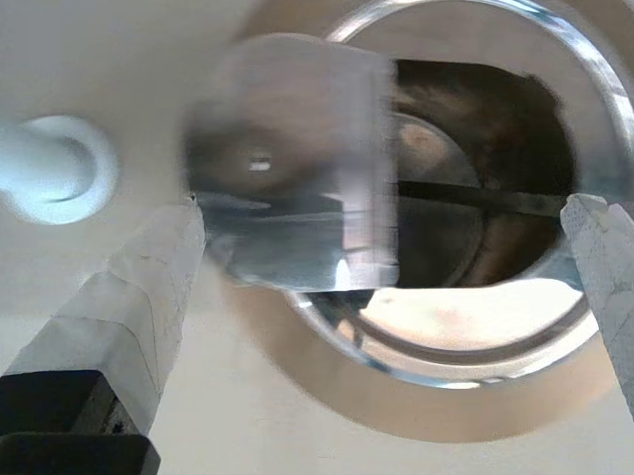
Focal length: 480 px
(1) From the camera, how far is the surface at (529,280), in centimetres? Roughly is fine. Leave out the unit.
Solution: 28
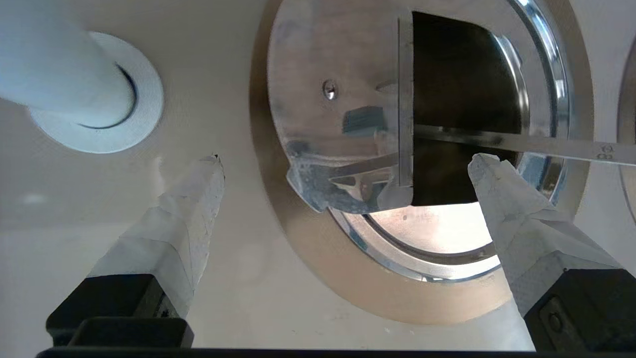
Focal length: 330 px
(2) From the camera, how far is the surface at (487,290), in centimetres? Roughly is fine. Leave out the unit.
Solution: 25
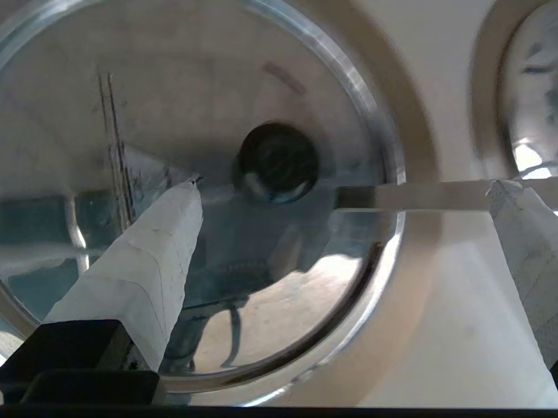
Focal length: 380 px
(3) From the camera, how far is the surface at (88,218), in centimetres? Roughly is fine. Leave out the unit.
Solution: 19
